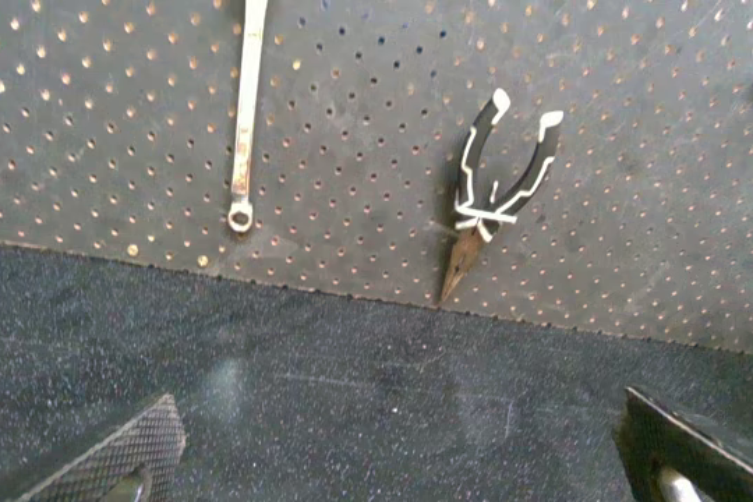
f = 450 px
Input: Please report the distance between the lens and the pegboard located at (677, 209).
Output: 361 millimeters from the camera.
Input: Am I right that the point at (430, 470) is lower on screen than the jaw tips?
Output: Yes.
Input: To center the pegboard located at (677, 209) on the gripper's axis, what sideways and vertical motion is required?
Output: To center the pegboard located at (677, 209) on the tool axis, the gripper moves 215 millimeters right and 57 millimeters down.
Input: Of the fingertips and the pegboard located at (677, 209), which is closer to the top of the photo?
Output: The pegboard located at (677, 209) is nearer the top of the photo than the fingertips.
